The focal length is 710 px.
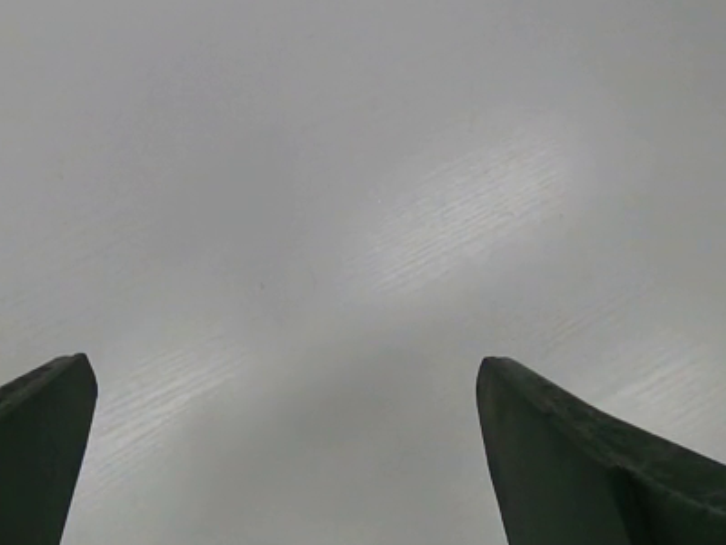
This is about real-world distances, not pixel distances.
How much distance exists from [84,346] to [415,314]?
0.579 feet

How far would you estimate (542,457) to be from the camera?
11.3 centimetres

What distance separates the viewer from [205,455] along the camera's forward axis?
1.174 feet

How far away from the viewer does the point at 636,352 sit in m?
0.408

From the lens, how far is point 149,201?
0.376 meters

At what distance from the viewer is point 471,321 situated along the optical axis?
0.393 metres

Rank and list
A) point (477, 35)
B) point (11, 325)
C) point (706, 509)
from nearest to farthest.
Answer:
point (706, 509) < point (11, 325) < point (477, 35)

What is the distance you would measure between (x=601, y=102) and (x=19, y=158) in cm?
33.3

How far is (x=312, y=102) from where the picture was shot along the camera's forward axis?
0.400m

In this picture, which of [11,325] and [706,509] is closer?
[706,509]

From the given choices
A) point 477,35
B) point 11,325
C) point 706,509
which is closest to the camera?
point 706,509

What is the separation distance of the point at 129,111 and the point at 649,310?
31.2cm

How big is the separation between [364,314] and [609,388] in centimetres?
14.3

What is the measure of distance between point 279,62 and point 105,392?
0.205 m

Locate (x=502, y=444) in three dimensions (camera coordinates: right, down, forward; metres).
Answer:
(0.027, 0.033, 0.138)

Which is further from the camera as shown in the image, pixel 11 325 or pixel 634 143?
pixel 634 143

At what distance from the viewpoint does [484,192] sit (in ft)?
1.337

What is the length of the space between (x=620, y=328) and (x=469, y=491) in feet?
0.412

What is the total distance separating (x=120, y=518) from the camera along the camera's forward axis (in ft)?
1.133

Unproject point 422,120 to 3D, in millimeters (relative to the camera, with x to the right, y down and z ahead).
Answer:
(33, -86, 409)

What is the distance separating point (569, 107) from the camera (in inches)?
16.75

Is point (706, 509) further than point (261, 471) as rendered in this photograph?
No

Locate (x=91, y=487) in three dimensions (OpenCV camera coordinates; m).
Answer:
(-0.137, 0.109, 0.346)
